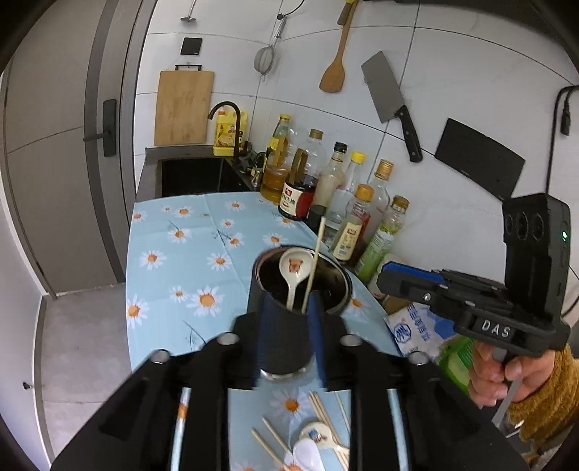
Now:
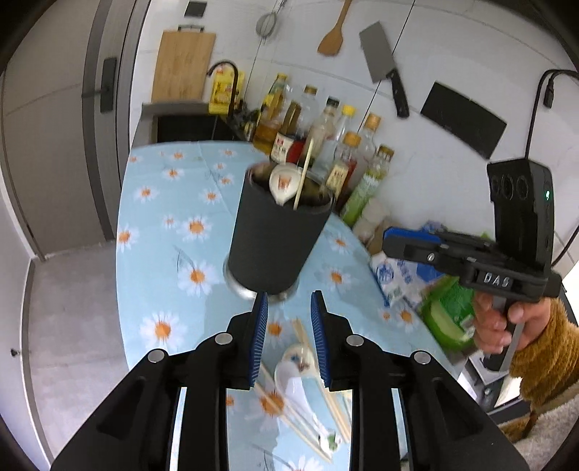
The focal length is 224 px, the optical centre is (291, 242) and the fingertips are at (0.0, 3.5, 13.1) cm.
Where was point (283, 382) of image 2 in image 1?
[302, 456]
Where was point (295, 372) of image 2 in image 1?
[314, 447]
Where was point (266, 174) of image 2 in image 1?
[275, 257]
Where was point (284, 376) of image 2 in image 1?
[303, 451]
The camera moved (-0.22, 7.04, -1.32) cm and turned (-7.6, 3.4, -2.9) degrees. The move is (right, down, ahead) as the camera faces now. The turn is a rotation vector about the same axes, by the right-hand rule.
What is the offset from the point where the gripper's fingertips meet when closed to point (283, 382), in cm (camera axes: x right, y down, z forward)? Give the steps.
Same point in image 1: (302, 456)
Lens distortion: too large to triangulate
Depth ≈ 23.4 cm
Right of the camera ≈ -0.9 cm
Down from the camera ≈ 16.9 cm
From the fingertips = (right, down, depth) - fingertips = (-0.9, 16.9, 23.4) - (0.0, 3.5, 13.1) = (-0.9, 13.4, 10.3) cm
Between the fingers? no
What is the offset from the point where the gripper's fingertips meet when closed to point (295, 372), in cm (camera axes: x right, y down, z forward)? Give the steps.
Same point in image 1: (314, 447)
Lens distortion: too large to triangulate
Depth ≈ 24.3 cm
Right of the camera ≈ 0.6 cm
Down from the camera ≈ 16.0 cm
From the fingertips = (right, down, depth) - fingertips = (0.6, 16.0, 24.3) - (0.0, 3.5, 13.1) = (0.6, 12.5, 11.2) cm
Between the fingers? no
